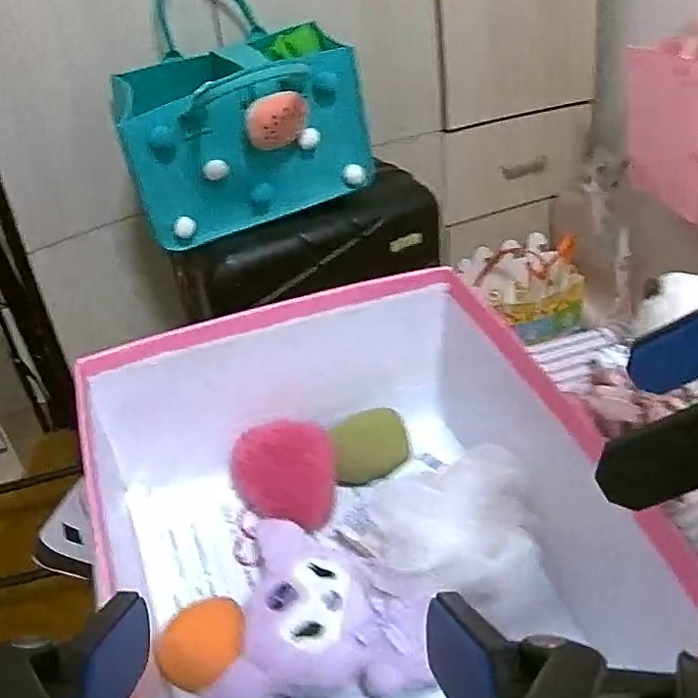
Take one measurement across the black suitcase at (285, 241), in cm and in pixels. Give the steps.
Physical span: about 36.8 cm
Endpoints: (173, 268), (437, 206)
Apparent span = sqrt((437 - 173)^2 + (268 - 206)^2) = 271 px
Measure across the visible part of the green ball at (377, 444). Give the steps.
Physical span: about 4.1 cm
Endpoints: (335, 455), (408, 437)
Apparent span = sqrt((408 - 335)^2 + (455 - 437)^2) = 75 px
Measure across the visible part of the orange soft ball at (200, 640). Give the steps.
Physical span: about 3.5 cm
Endpoints: (173, 616), (229, 666)
Apparent span = sqrt((229 - 173)^2 + (666 - 616)^2) = 75 px
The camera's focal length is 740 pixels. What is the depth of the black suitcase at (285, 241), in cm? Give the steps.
Distance = focal length * physical span / apparent span = 740 * 36.8 / 271 = 100.5 cm
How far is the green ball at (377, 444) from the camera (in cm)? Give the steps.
Distance = focal length * physical span / apparent span = 740 * 4.1 / 75 = 40.5 cm
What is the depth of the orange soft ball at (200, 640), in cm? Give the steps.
Distance = focal length * physical span / apparent span = 740 * 3.5 / 75 = 34.5 cm
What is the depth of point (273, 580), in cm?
33.8
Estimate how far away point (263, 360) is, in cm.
38.7
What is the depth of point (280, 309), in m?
0.371
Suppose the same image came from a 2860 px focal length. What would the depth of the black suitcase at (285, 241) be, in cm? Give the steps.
Distance = focal length * physical span / apparent span = 2860 * 36.8 / 271 = 388.4 cm
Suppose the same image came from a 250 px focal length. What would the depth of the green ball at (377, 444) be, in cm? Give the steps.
Distance = focal length * physical span / apparent span = 250 * 4.1 / 75 = 13.7 cm
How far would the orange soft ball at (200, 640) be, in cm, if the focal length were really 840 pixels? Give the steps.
Distance = focal length * physical span / apparent span = 840 * 3.5 / 75 = 39.2 cm
